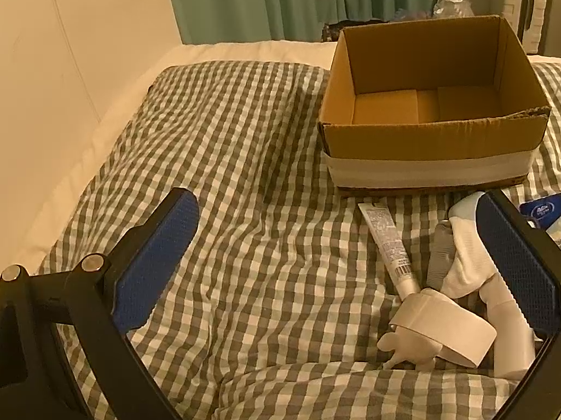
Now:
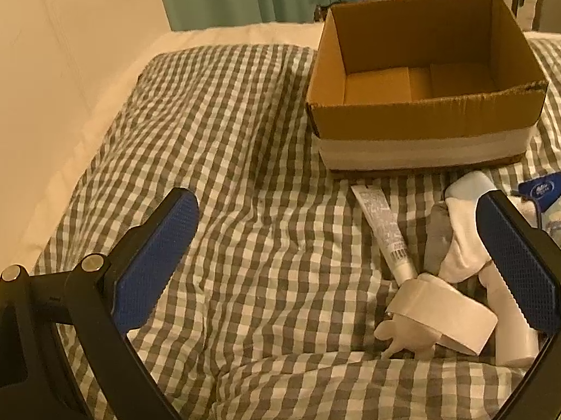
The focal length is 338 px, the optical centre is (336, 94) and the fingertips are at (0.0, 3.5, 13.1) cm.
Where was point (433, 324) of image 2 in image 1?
[435, 336]
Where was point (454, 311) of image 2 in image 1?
[455, 324]
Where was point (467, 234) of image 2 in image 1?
[469, 252]
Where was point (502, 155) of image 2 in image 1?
[505, 176]
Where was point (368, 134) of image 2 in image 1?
[376, 154]
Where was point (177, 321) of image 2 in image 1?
[182, 328]
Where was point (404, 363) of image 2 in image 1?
[405, 373]
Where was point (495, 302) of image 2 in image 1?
[494, 317]
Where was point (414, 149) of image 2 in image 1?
[420, 169]
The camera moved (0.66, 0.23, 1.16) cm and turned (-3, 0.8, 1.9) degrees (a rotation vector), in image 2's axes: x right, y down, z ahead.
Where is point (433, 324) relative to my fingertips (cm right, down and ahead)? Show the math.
Same point in image 1: (435, 336)
Lens distortion: too large to triangulate
Depth by eye: about 16.8 cm
Right of the camera: about 6.1 cm
Down from the camera: about 14.4 cm
Offset = (right, down, depth) - fingertips = (6.1, 14.4, 16.8) - (0.0, 3.5, 13.1) = (6.1, 10.9, 3.7) cm
Between the fingers? no
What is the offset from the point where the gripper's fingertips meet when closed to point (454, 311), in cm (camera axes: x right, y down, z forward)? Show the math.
Same point in image 1: (455, 324)
Lens distortion: too large to triangulate
Depth by eye: about 17.2 cm
Right of the camera: about 7.5 cm
Down from the camera: about 13.8 cm
Offset = (right, down, depth) - fingertips = (7.5, 13.8, 17.2) - (0.0, 3.5, 13.1) = (7.5, 10.3, 4.1) cm
Between the fingers? no
